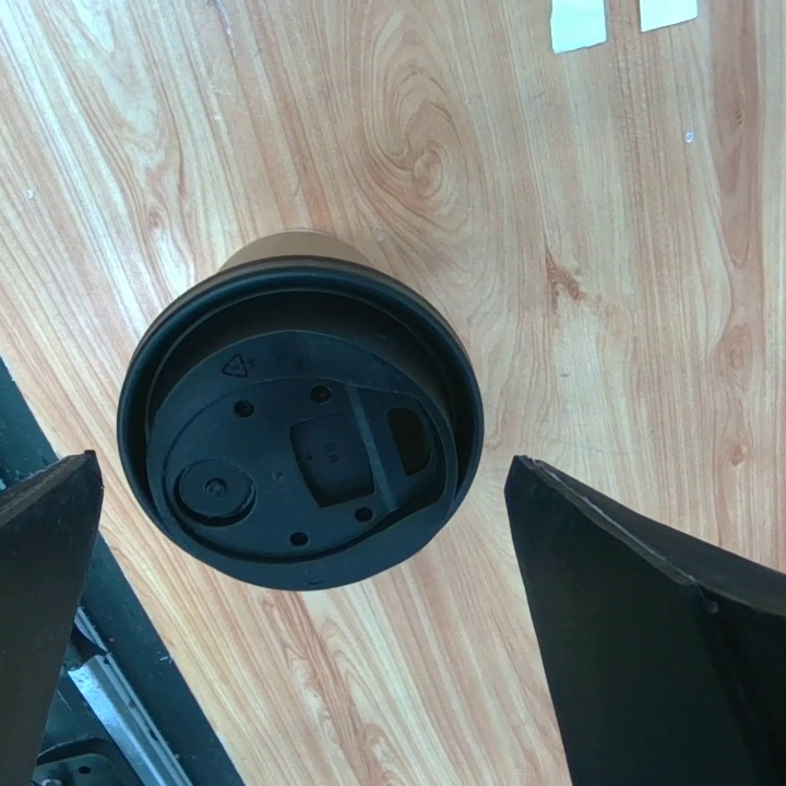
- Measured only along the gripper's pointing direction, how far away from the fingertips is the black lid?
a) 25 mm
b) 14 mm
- b
